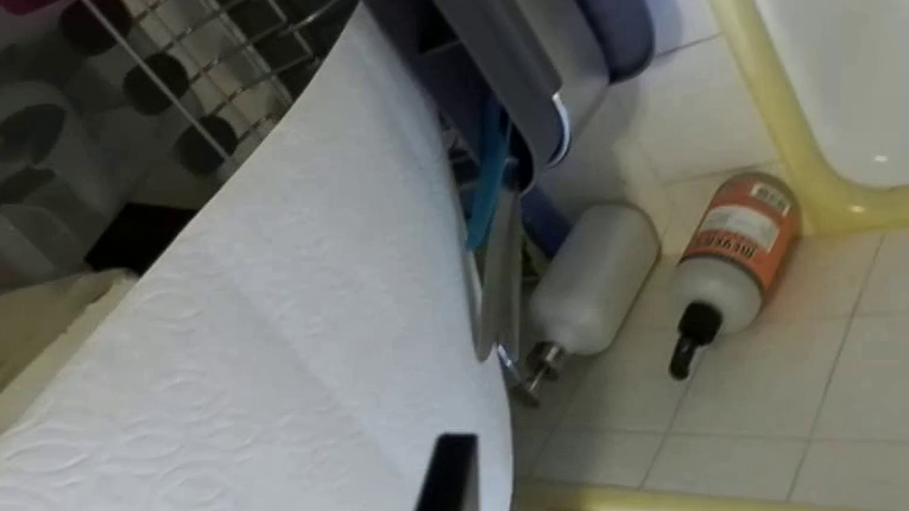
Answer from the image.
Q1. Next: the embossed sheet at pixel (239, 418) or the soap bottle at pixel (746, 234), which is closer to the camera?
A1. embossed sheet

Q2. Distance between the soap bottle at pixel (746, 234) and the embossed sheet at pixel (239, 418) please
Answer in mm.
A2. 393

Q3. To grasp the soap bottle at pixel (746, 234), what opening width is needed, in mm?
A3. 67

